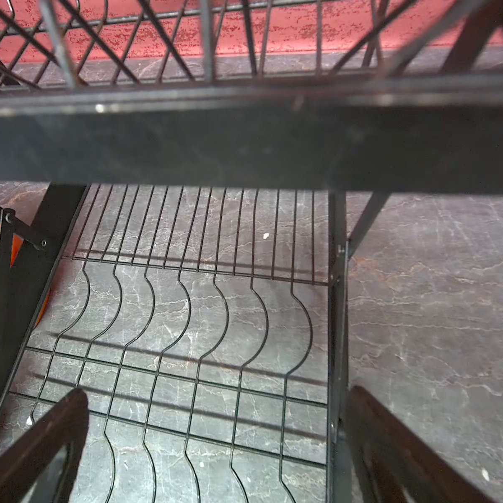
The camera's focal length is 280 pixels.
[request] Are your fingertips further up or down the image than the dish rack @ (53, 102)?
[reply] down
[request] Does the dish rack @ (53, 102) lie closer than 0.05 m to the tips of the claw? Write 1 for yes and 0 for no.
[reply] 0
